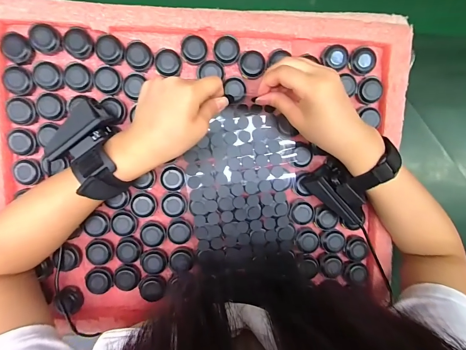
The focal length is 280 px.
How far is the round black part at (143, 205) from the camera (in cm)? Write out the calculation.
Endpoints: (130, 205), (155, 205)
Physical size ≈ 2.9 cm
Apparent size = 155 - 130 = 25 px
Depth = focal length · physical size / apparent size = 280 · 2.9 / 25 = 32.5 cm
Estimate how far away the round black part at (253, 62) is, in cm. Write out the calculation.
Endpoints: (252, 50), (252, 78)
Physical size ≈ 3.1 cm
Apparent size = 78 - 50 = 28 px
Depth = focal length · physical size / apparent size = 280 · 3.1 / 28 = 31.0 cm
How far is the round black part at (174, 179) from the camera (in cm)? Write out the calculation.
Endpoints: (172, 165), (172, 190)
Physical size ≈ 2.9 cm
Apparent size = 190 - 165 = 25 px
Depth = focal length · physical size / apparent size = 280 · 2.9 / 25 = 32.5 cm
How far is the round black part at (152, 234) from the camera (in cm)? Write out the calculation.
Endpoints: (140, 234), (165, 234)
Physical size ≈ 2.9 cm
Apparent size = 165 - 140 = 25 px
Depth = focal length · physical size / apparent size = 280 · 2.9 / 25 = 32.5 cm
